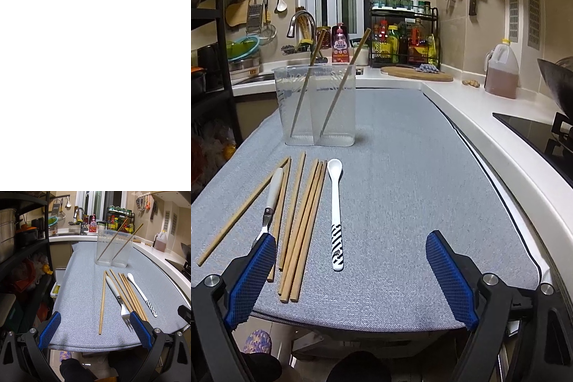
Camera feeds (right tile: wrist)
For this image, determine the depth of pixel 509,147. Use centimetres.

around 33.1 centimetres

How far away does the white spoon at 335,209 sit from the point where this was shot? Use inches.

around 10.4 inches

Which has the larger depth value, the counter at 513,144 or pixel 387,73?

pixel 387,73

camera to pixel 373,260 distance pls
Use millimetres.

around 215 millimetres

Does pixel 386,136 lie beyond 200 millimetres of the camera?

yes

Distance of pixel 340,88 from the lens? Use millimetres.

around 348 millimetres

